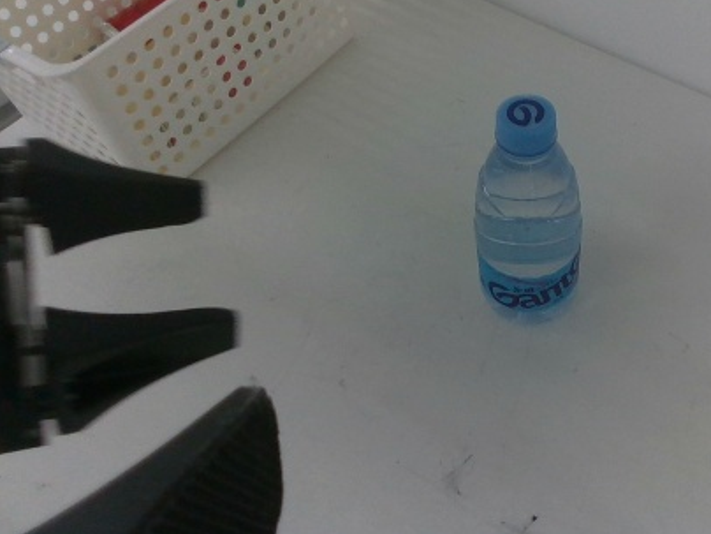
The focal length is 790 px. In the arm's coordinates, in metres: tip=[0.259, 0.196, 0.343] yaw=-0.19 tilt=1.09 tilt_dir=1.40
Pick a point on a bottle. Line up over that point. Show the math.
Bottle: pixel (528, 233)
Spot straight below the gripper: below the picture
Offset right in the picture ~ 0.016 m
Offset up in the picture ~ 0.250 m
Picture right, in the arm's axes = (cos(yaw), sin(yaw)) = (cos(-0.19), sin(-0.19)) = (0.982, -0.189)
Picture up, in the arm's axes = (-sin(yaw), cos(yaw)) = (0.189, 0.982)
Move = offset right * picture right + offset up * picture up = 0.016 * (0.982, -0.189) + 0.250 * (0.189, 0.982) = (0.063, 0.242) m
Goal = tip + move = (0.259, 0.196) + (0.063, 0.242) = (0.322, 0.438) m
Distance to move = sqrt(0.063**2 + 0.242**2) = 0.250 m
Lined up before moving (within 0.02 m)? 0.250 >= 0.02, so no
